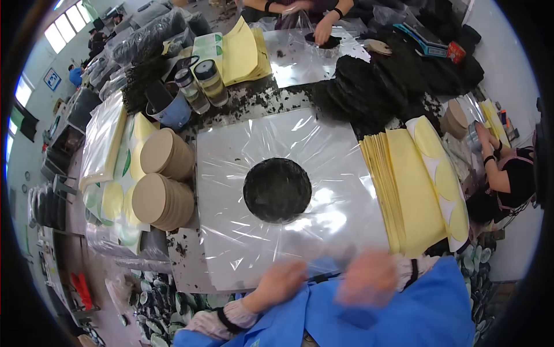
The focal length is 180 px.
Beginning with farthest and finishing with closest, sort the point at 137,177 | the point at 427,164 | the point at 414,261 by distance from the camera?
the point at 427,164, the point at 137,177, the point at 414,261

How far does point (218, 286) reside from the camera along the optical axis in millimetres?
411

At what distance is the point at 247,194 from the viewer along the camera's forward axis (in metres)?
0.44

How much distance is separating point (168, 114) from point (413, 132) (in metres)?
0.85

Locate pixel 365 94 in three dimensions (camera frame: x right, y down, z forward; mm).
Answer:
(270, -216, 473)

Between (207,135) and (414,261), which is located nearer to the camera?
(414,261)

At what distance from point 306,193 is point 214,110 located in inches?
17.89

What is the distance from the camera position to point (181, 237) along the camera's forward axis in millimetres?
467

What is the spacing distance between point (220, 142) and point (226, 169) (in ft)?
0.33

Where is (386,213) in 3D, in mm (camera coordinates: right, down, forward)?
(317, 144, 435)

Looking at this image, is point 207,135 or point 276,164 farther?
point 207,135

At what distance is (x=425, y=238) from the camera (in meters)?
0.40

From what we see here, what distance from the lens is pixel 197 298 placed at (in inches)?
30.66

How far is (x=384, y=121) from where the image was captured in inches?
21.09

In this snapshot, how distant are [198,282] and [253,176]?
0.38m

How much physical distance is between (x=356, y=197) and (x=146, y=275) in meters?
1.74

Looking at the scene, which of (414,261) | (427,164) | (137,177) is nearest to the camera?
(414,261)

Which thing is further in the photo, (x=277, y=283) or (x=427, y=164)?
(x=427, y=164)

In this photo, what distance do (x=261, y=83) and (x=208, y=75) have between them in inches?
9.36

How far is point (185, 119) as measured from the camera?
1.978 ft

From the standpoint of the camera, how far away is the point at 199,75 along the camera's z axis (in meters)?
0.47

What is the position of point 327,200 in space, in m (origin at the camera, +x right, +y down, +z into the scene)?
(0.122, 0.088, 0.424)

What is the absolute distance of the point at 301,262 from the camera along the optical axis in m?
0.33
